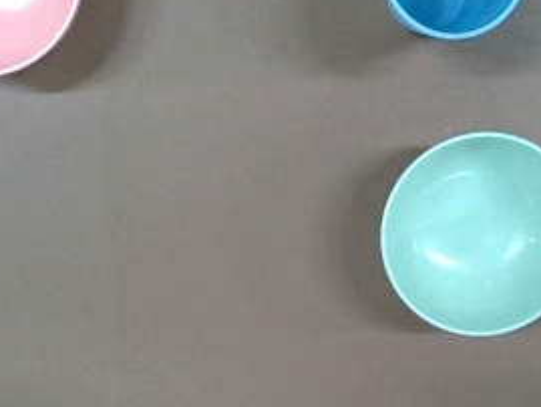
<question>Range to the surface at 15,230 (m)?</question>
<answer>Approximately 0.571 m.</answer>
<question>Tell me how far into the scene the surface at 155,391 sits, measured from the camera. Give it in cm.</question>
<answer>Approximately 58.0 cm.</answer>
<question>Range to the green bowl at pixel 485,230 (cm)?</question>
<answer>Approximately 55.2 cm.</answer>
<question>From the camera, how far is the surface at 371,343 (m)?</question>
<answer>Approximately 0.569 m.</answer>
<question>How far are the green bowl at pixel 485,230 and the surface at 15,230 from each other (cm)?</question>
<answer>Approximately 33.8 cm.</answer>
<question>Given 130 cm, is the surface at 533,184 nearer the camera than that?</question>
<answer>Yes.</answer>
